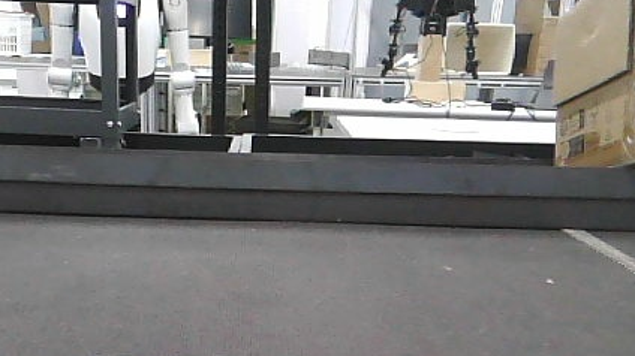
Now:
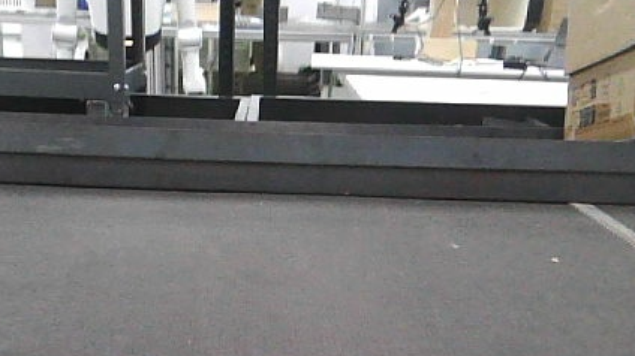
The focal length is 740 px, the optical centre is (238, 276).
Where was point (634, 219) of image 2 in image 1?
[626, 243]
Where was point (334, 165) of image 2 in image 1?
[326, 191]
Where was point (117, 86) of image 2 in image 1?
[111, 123]
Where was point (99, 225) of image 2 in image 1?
[89, 250]
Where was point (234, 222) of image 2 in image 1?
[226, 246]
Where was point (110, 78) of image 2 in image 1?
[103, 116]
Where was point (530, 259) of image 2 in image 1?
[525, 280]
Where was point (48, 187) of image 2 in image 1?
[39, 215]
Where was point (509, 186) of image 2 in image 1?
[502, 212]
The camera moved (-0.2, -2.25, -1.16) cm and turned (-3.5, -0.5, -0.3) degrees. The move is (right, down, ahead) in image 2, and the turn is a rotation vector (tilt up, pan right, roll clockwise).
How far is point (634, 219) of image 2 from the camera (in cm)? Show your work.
In image 1: (626, 243)
Lens distortion: small
Corrected for the turn = (626, 243) rotated by (3.5, 0.5, 0.3) degrees = (636, 199)
Shift in y = 199 - 219 = -20 px
Pixels from centre = 199 - 276 = -77 px
Depth = (focal length * move down - pixels from centre * move ahead) / shift = (740 * (-2.25) - (-77) * (-1.16)) / (-20) = (-1665 - 89.32) / (-20) = -1754.32 / (-20) = 87.7 cm
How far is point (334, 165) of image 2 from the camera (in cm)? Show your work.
In image 1: (326, 191)
Lens distortion: small
Corrected for the turn = (326, 191) rotated by (3.5, 0.5, 0.3) degrees = (334, 145)
Shift in y = 145 - 165 = -20 px
Pixels from centre = 145 - 276 = -131 px
Depth = (focal length * move down - pixels from centre * move ahead) / shift = (740 * (-2.25) - (-131) * (-1.16)) / (-20) = (-1665 - 151.96) / (-20) = -1816.96 / (-20) = 90.8 cm
